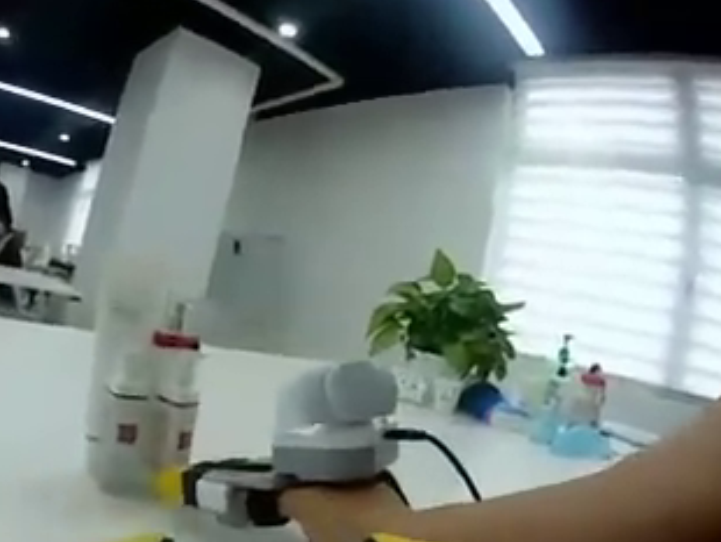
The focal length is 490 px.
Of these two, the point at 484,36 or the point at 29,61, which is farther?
the point at 29,61

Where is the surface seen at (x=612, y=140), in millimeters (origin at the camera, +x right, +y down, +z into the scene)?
(1387, -709, 2350)

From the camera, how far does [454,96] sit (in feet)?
9.706

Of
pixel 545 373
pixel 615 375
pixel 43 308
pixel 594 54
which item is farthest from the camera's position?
pixel 43 308

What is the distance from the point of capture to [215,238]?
117.98 inches

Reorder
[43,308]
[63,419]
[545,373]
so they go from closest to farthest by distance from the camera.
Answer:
[63,419] → [545,373] → [43,308]

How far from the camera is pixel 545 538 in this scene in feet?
0.673

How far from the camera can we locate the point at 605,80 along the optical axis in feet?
7.900

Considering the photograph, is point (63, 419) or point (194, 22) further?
point (194, 22)

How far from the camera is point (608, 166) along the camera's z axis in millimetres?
2350

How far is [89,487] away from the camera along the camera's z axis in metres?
0.297

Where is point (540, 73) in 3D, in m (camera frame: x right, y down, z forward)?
(1.124, -1.180, 2.662)

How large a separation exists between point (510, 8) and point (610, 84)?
0.784m

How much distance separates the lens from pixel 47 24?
9.259 ft

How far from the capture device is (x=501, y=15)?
2117mm

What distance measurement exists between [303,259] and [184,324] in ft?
9.676

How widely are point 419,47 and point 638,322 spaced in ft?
6.657

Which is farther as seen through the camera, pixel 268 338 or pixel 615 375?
pixel 268 338

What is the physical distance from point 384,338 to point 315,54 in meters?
2.463

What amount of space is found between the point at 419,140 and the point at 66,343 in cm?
260.5

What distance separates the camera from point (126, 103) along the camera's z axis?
115.53 inches

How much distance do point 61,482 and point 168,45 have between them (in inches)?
122.22

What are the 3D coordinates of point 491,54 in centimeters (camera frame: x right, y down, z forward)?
(86.8, -134.1, 280.5)
